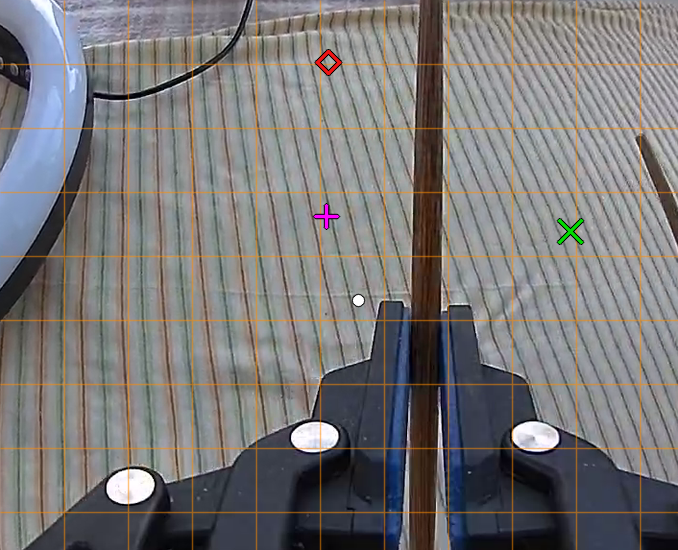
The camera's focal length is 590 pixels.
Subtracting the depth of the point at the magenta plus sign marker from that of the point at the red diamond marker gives 5 centimeters.
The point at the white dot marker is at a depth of 27 centimeters.
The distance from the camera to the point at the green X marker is 31 centimeters.
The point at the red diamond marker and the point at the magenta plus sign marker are 11 centimeters apart.
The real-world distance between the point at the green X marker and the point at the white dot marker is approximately 13 centimeters.
